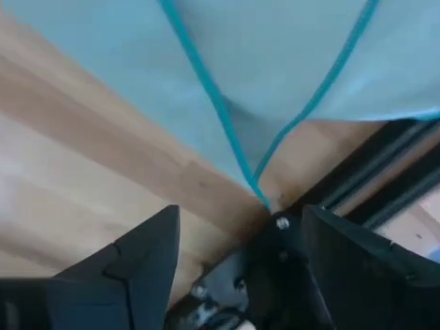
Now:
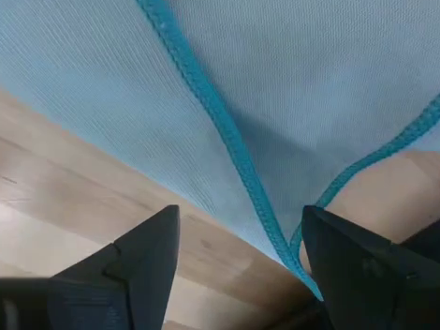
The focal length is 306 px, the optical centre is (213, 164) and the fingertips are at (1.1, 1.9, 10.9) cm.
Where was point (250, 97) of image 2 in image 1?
[232, 89]
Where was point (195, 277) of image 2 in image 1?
[192, 209]
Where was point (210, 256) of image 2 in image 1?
[204, 193]
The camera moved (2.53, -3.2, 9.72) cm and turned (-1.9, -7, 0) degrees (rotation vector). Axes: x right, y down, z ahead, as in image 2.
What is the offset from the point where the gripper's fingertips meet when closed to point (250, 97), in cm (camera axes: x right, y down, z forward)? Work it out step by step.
In image 1: (232, 89)
Lens distortion: small
Without the rotation = (232, 89) rotated by (1.9, 7, 0) degrees = (270, 77)
Disparity in x = 270 - 250 = 20 px
Pixels from centre = 270 - 213 = 57 px
Depth = (focal length × move right - pixels from centre × move ahead) / disparity = (306 × 2.53 - 57 × 9.72) / 20 = (774.18 - 554.04) / 20 = 220.14 / 20 = 11.0 cm
Right of the camera = (x - centre x) × depth / focal length = (250 - 213) × 11.0 / 306 = 1.3 cm
Down from the camera = (y - centre y) × depth / focal length = (97 - 164) × 11.0 / 306 = -2.4 cm
From the fingertips = (right, down, depth) - fingertips = (1.3, -2.4, 11.0) - (1.1, 1.9, 10.9) = (0.2, -4.3, 0.1) cm
Between the fingers? no
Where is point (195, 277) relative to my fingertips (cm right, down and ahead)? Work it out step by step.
In image 1: (192, 209)
Lens distortion: small
Without the rotation = (192, 209) rotated by (1.9, 7, 0) degrees = (229, 199)
Disparity in y = 199 - 277 = -78 px
Pixels from centre = 199 - 164 = 35 px
Depth = (focal length × move down - pixels from centre × move ahead) / disparity = (306 × (-3.2) - 35 × 9.72) / (-78) = (-979.2 - 340.2) / (-78) = -1319.4 / (-78) = 16.9 cm
Right of the camera = (x - centre x) × depth / focal length = (195 - 213) × 16.9 / 306 = -1.0 cm
Down from the camera = (y - centre y) × depth / focal length = (277 - 164) × 16.9 / 306 = 6.2 cm
From the fingertips = (right, down, depth) - fingertips = (-1.0, 6.2, 16.9) - (1.1, 1.9, 10.9) = (-2.1, 4.3, 6.0) cm
Between the fingers? no
